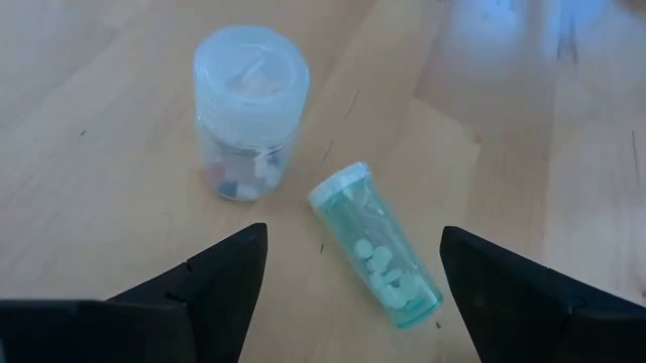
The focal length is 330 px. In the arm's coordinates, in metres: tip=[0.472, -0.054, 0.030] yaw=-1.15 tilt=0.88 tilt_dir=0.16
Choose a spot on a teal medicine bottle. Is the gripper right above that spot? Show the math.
Teal medicine bottle: pixel (375, 256)
Going straight down, the gripper lands at: (328, 264)
Gap right in the image ≈ 0.016 m
Gap up in the image ≈ 0.002 m
Image right, in the arm's axes = (cos(yaw), sin(yaw)) = (cos(-1.15), sin(-1.15)) = (0.408, -0.913)
Image up, in the arm's axes = (-sin(yaw), cos(yaw)) = (0.913, 0.408)
Move = gap right * image right + gap up * image up = 0.016 * (0.408, -0.913) + 0.002 * (0.913, 0.408) = (0.008, -0.014) m
Target = tip + move = (0.472, -0.054) + (0.008, -0.014) = (0.480, -0.068) m
Distance to move = sqrt(0.008^2 + (-0.014)^2) = 0.016 m
Lined up (within 0.02 m)? 0.016 < 0.02, so yes
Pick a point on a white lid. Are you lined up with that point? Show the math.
White lid: pixel (247, 111)
Going straight down, the gripper lands at: (328, 264)
Gap right in the image ≈ -0.041 m
Gap up in the image ≈ 0.024 m
Image right, in the arm's axes = (cos(yaw), sin(yaw)) = (cos(-1.15), sin(-1.15)) = (0.408, -0.913)
Image up, in the arm's axes = (-sin(yaw), cos(yaw)) = (0.913, 0.408)
Move = gap right * image right + gap up * image up = -0.041 * (0.408, -0.913) + 0.024 * (0.913, 0.408) = (0.005, 0.047) m
Target = tip + move = (0.472, -0.054) + (0.005, 0.047) = (0.477, -0.007) m
Distance to move = sqrt(0.005^2 + 0.047^2) = 0.047 m
Lined up (within 0.02 m)? 0.047 >= 0.02, so no
